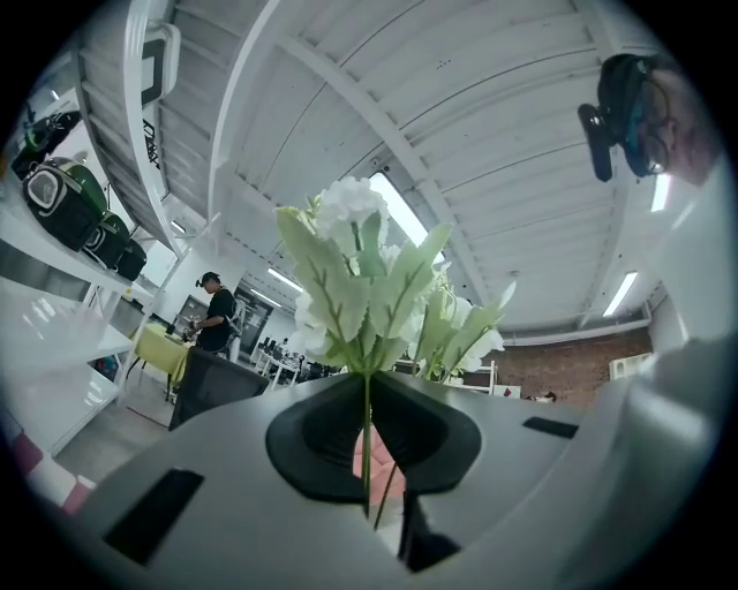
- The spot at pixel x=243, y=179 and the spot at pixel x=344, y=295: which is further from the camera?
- Farther: the spot at pixel x=243, y=179
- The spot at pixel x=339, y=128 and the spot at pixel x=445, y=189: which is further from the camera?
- Farther: the spot at pixel x=445, y=189
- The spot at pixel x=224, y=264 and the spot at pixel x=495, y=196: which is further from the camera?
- Farther: the spot at pixel x=224, y=264
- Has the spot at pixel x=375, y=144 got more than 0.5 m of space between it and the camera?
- Yes.
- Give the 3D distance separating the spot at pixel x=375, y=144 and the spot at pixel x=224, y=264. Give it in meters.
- roughly 4.77 m
